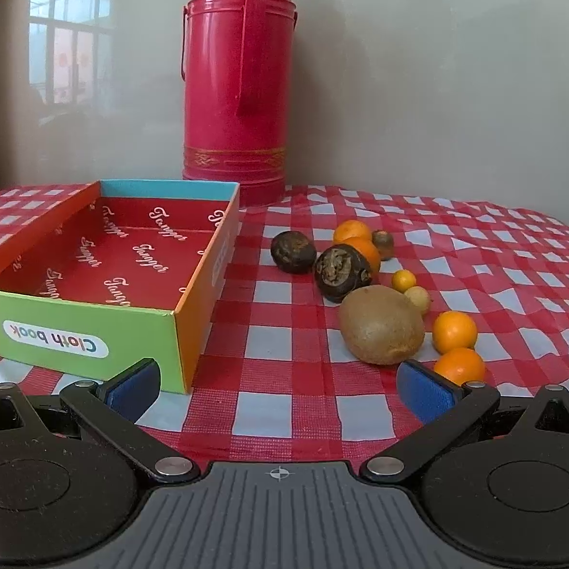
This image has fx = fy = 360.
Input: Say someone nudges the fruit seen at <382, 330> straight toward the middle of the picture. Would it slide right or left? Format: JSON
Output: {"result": "left"}
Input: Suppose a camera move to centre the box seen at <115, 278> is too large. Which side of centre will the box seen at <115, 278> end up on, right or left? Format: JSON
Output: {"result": "right"}
